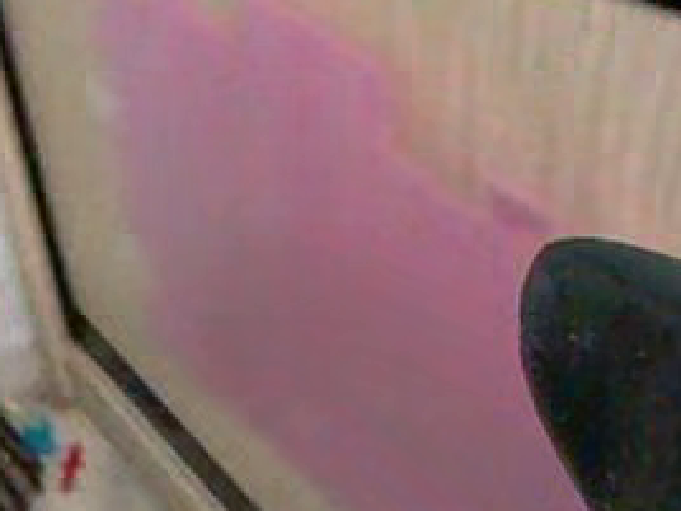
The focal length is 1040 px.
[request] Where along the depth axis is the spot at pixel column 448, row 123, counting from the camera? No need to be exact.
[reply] roughly 46 cm
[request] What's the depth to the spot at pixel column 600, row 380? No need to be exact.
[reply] roughly 9 cm
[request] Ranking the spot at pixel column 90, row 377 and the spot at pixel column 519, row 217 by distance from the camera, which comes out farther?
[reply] the spot at pixel column 90, row 377
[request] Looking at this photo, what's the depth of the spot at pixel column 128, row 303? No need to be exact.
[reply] roughly 93 cm
